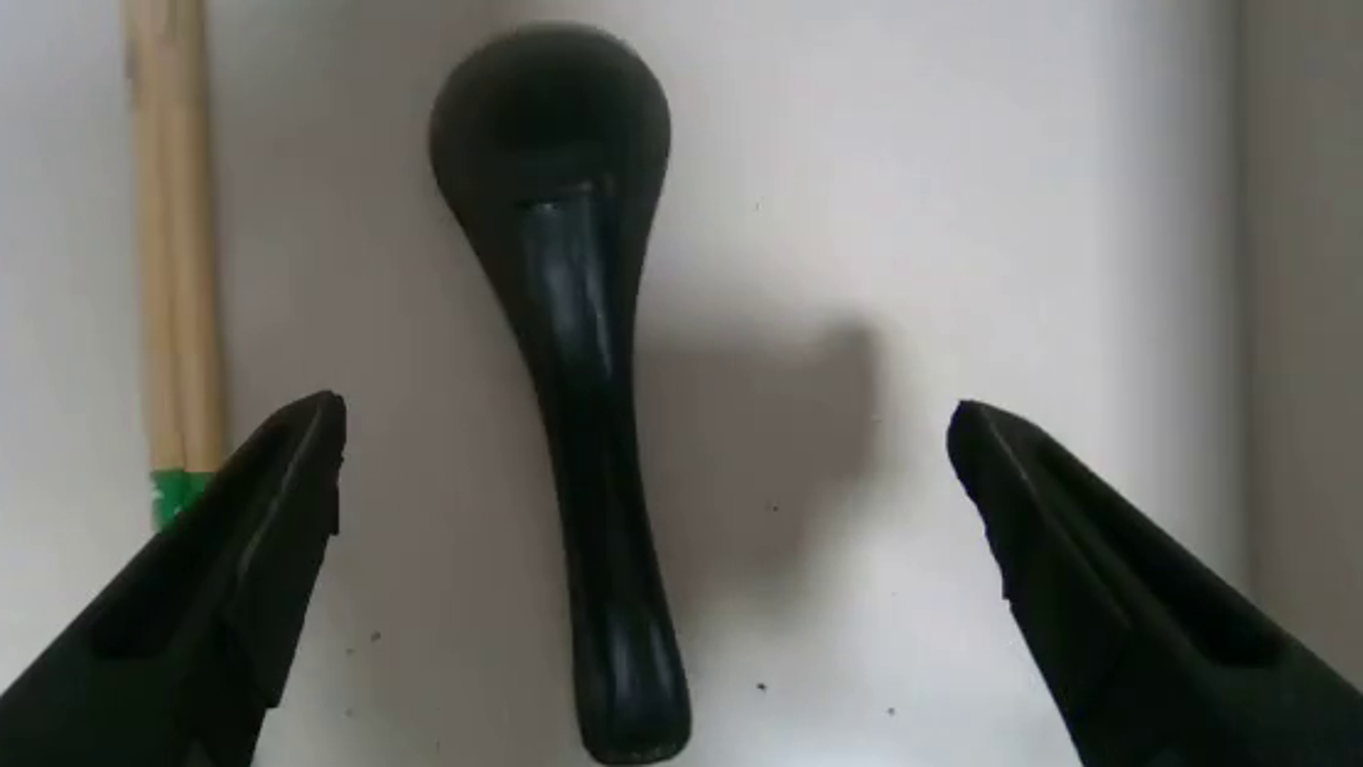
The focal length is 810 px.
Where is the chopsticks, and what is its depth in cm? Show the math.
Pixel: (175, 247)
Edges: (138, 263), (214, 259)
Apparent size = √((214 − 138)² + (263 − 259)²) = 76 px
Actual size ≈ 1.5 cm
Distance = focal length × actual size ÷ apparent size = 810 × 1.5 ÷ 76 = 16.0 cm
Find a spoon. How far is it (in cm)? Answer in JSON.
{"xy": [558, 369], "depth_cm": 15.0}
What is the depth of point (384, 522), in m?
0.164
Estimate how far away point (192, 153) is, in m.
0.165
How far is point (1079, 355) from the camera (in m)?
0.176
